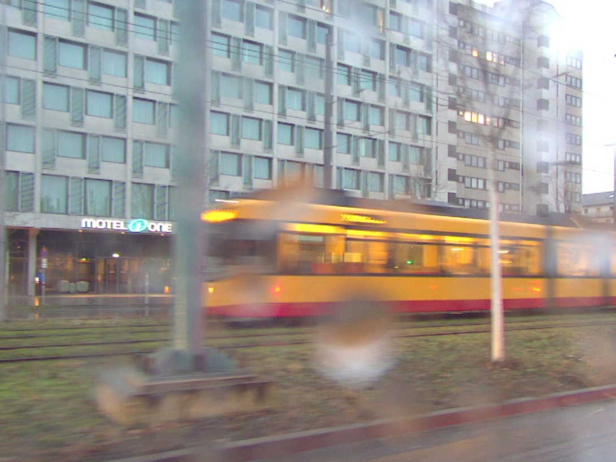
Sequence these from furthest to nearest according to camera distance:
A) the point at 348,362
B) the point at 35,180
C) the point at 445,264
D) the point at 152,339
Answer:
the point at 35,180 > the point at 445,264 > the point at 152,339 > the point at 348,362

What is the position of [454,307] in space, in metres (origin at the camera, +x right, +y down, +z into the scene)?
(5.29, 2.71, 20.59)

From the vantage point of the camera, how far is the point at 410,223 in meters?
16.1

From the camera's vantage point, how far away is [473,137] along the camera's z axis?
8.59 metres

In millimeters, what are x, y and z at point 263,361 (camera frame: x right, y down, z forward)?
(-678, 1882, 8210)

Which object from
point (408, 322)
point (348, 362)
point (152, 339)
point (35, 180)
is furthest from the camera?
point (35, 180)

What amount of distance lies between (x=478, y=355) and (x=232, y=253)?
8.40 meters

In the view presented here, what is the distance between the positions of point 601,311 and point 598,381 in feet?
46.5

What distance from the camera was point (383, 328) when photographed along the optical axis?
12716mm

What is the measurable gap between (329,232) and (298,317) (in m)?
2.48

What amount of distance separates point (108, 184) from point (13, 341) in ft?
94.5

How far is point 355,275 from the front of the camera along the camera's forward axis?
14820 mm

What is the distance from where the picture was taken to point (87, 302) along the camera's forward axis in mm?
28991

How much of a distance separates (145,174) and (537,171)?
59.4 metres

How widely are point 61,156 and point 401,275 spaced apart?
26967 millimetres

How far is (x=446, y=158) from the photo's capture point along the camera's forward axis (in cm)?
6869

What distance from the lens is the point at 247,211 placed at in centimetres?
1371

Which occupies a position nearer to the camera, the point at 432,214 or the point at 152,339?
the point at 152,339

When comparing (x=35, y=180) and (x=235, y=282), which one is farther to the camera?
(x=35, y=180)

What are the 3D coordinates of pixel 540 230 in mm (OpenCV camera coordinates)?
(7894, 7, 19709)

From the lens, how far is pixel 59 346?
8645mm

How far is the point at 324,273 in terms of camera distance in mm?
14240

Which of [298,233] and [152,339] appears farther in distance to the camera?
[298,233]
